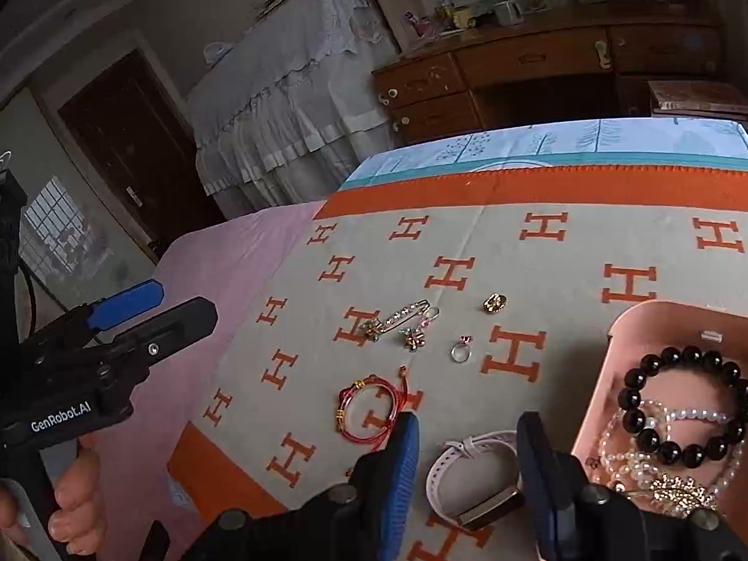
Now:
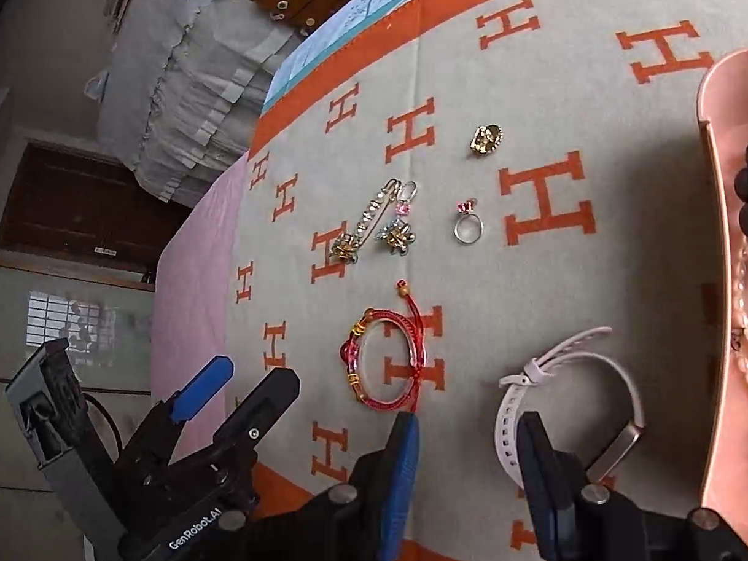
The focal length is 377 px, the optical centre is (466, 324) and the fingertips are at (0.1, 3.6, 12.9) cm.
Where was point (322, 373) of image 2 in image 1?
[314, 402]
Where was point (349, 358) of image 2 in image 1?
[343, 400]
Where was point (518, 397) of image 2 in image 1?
[452, 458]
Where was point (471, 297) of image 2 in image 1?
[445, 393]
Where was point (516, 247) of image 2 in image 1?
[485, 375]
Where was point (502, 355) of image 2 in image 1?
[450, 432]
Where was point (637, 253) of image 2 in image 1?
[554, 400]
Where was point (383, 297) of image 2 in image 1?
[386, 371]
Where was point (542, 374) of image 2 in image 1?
[472, 446]
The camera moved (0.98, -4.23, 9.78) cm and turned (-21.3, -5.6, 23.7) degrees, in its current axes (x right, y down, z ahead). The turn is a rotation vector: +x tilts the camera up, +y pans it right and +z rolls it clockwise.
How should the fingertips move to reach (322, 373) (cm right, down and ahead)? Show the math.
Same point in image 1: (314, 402)
Lens distortion: too large to triangulate
Estimated depth: about 26.2 cm
Right of the camera: about -10.6 cm
Down from the camera: about 3.6 cm
Offset = (right, down, depth) - fingertips = (-10.6, 3.6, 26.2) - (0.1, 3.6, 12.9) = (-10.7, 0.0, 13.3) cm
Between the fingers? no
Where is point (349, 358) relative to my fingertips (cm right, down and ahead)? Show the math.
Same point in image 1: (343, 400)
Lens distortion: too large to triangulate
Estimated depth: about 23.2 cm
Right of the camera: about -7.5 cm
Down from the camera: about 2.2 cm
Offset = (right, down, depth) - fingertips = (-7.5, 2.2, 23.2) - (0.1, 3.6, 12.9) = (-7.6, -1.4, 10.3) cm
Between the fingers? no
